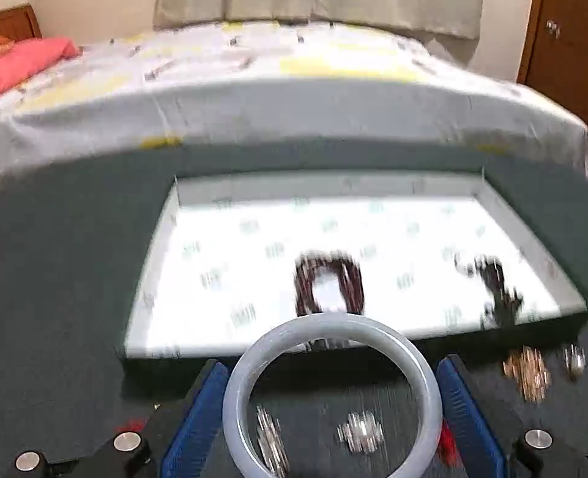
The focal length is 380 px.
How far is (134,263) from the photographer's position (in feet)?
1.013

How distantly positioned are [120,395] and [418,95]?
580mm

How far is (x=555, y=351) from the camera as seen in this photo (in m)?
0.219

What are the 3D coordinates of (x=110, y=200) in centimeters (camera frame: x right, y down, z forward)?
(-22.1, -4.9, 41.2)

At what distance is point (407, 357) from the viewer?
0.111 meters

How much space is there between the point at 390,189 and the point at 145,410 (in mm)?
304

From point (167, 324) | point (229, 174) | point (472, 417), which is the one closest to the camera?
point (472, 417)

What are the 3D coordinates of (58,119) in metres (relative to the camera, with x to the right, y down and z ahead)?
(-0.432, -0.224, 0.561)

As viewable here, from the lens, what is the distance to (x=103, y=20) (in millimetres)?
1621

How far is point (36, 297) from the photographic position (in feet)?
0.892

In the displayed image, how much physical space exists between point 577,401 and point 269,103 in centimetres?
55.3

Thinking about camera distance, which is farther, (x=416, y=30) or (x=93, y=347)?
(x=416, y=30)

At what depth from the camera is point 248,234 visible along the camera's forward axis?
0.331 m

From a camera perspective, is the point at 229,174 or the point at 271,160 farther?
the point at 271,160

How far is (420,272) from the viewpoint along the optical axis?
29.0 centimetres

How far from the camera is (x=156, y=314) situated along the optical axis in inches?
10.01

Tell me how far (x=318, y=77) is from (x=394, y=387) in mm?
494
